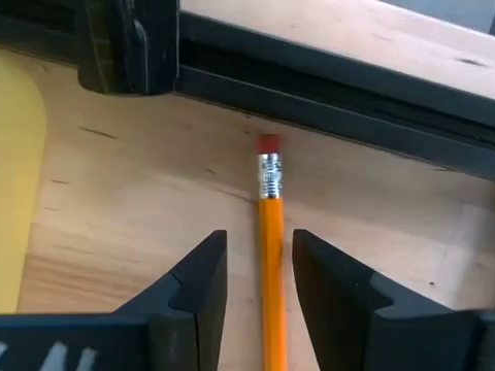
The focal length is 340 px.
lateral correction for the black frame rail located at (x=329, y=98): Right.
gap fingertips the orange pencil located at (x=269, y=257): 0.7 centimetres.
